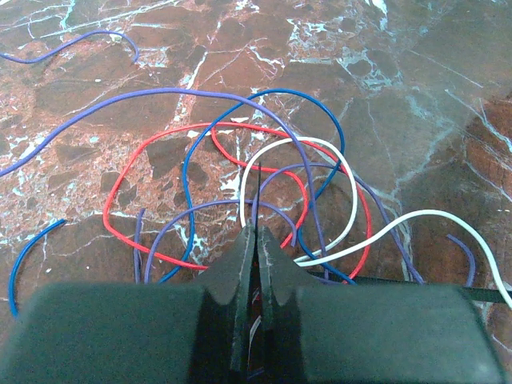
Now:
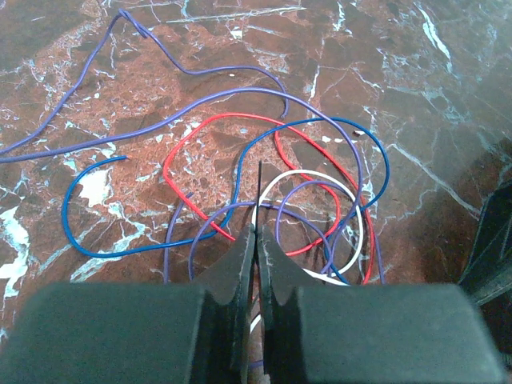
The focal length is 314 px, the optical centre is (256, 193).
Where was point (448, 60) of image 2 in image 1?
[383, 16]
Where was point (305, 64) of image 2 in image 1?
[189, 53]
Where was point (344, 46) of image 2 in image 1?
[244, 25]
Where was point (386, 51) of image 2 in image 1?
[298, 20]
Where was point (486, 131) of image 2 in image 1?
[420, 93]
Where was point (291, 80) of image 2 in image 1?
[167, 74]
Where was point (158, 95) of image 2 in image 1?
[8, 115]
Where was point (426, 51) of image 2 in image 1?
[355, 11]
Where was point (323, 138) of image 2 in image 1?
[189, 133]
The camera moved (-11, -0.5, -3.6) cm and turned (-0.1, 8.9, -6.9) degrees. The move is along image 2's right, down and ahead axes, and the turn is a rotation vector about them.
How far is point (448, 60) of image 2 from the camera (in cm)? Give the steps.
Same point in image 1: (383, 16)
Lens distortion: small
With the camera's turn undone = (383, 16) rotated by (0.1, -8.9, 6.9) degrees = (348, 37)
Disparity in x = 348 - 448 = -100 px
Pixels from centre = 348 - 256 = 92 px
Depth = (focal length * move right - pixels from centre * move ahead) / disparity = (314 * (-11) - 92 * (-3.6)) / (-100) = (-3454 - (-331.2)) / (-100) = -3122.8 / (-100) = 31.2 cm
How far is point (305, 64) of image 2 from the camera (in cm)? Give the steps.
Same point in image 1: (189, 53)
Lens distortion: small
With the camera's turn undone = (189, 53) rotated by (0.1, -8.9, 6.9) degrees = (154, 36)
Disparity in x = 154 - 305 = -151 px
Pixels from centre = 154 - 256 = -102 px
Depth = (focal length * move right - pixels from centre * move ahead) / disparity = (314 * (-11) - (-102) * (-3.6)) / (-151) = (-3454 - 367.2) / (-151) = -3821.2 / (-151) = 25.3 cm
